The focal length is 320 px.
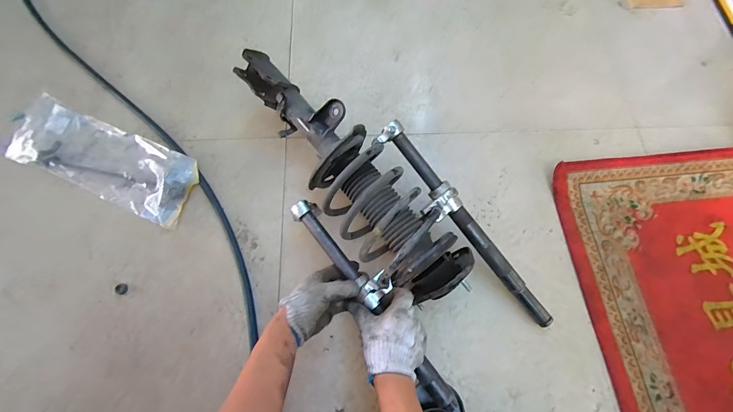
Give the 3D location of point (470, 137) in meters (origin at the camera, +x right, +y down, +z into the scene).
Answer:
(0.237, -0.157, 0.738)

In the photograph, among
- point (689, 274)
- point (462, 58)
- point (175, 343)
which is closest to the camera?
point (175, 343)

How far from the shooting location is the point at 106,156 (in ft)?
2.29

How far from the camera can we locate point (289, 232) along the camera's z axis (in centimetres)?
64.6

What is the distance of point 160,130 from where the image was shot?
0.74 metres

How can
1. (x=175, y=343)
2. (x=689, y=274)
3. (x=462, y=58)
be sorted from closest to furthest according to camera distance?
(x=175, y=343)
(x=689, y=274)
(x=462, y=58)

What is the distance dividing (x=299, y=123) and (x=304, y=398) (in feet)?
1.61

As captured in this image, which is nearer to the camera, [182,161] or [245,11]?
[182,161]

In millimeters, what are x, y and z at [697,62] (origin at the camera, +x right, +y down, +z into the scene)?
(849, -368, 829)

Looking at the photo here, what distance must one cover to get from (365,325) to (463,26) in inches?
30.60

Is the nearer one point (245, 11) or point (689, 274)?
point (689, 274)

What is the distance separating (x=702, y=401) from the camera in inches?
22.38

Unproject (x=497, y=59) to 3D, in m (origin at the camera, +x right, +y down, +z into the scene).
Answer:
(0.326, -0.362, 0.801)

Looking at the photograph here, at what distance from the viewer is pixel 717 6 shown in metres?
0.89

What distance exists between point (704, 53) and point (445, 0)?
0.68m

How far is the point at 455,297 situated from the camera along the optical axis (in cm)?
61.0

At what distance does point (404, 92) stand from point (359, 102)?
0.11 metres

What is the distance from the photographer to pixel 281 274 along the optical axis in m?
0.63

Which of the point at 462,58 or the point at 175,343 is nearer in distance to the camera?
the point at 175,343

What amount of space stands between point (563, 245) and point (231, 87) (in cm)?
81.0

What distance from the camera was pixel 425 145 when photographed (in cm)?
72.2

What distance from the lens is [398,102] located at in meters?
0.77

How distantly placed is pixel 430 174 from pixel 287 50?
20.33 inches
